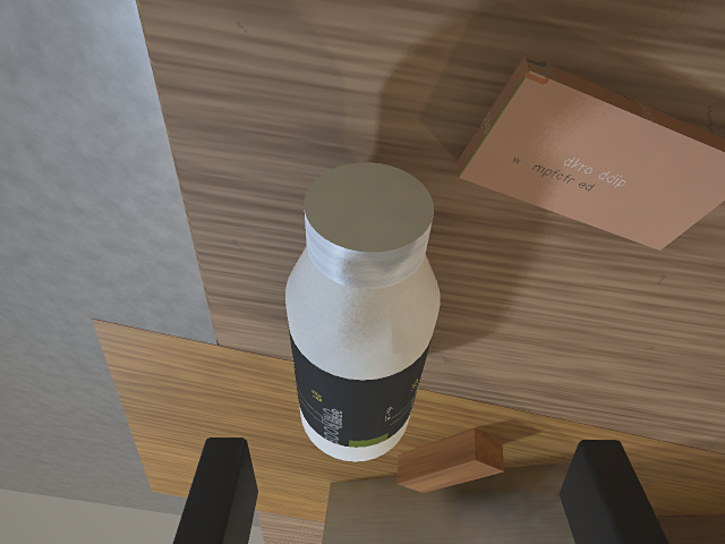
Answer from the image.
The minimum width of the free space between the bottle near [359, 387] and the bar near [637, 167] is 0.4 inches.
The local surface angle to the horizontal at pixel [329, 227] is 90°.
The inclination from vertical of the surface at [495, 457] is 0°.
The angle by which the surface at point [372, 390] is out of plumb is 76°.
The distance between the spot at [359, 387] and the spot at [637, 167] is 3.5 inches.
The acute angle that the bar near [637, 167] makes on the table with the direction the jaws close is 20°.
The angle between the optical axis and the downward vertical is 51°.
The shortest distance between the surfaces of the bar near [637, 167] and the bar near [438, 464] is 5.8 inches.
